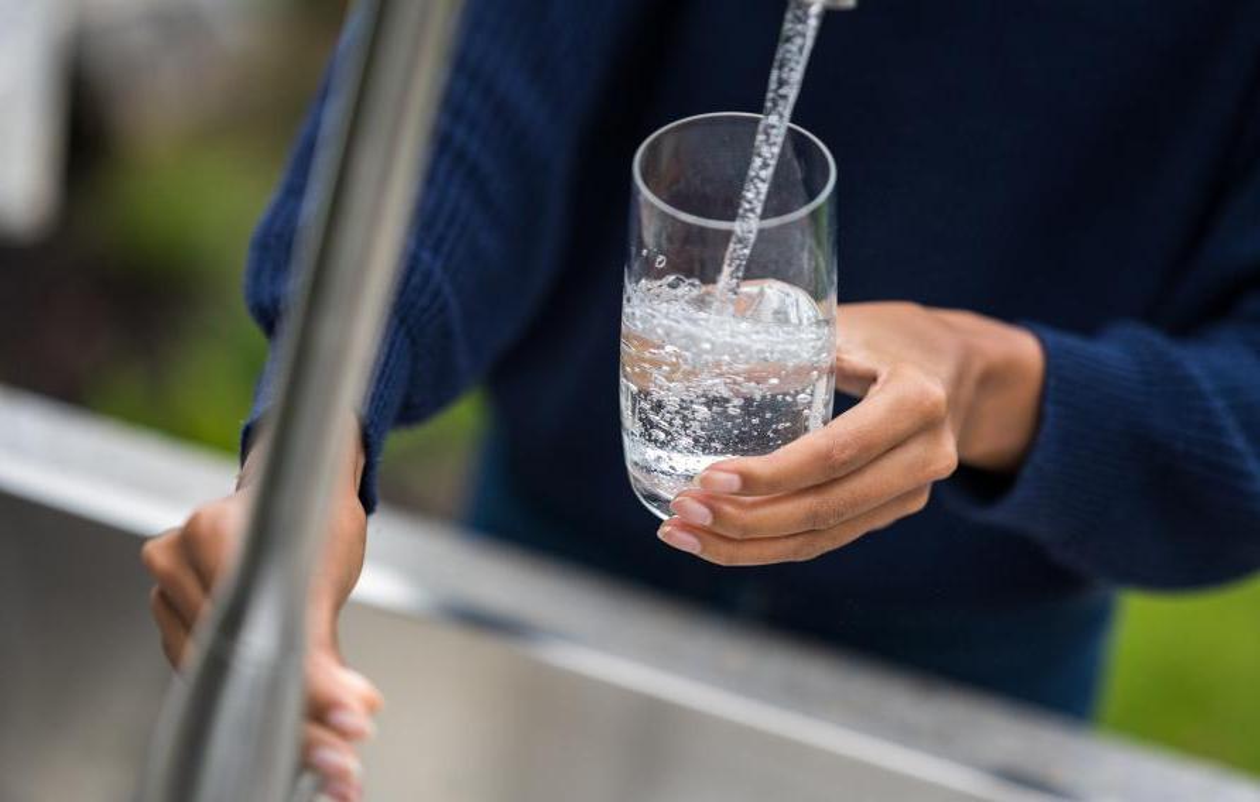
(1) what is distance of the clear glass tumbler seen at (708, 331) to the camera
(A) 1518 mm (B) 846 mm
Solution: B
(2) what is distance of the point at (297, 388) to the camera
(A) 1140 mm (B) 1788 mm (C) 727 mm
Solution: C
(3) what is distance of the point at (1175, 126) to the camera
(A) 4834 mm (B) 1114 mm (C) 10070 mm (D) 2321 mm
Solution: B
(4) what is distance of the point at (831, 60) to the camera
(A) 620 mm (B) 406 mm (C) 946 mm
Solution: C
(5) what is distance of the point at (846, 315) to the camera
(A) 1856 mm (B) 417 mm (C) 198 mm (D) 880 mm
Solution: D
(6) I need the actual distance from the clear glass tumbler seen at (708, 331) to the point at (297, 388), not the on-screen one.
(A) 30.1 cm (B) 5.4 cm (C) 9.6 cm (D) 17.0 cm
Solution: D
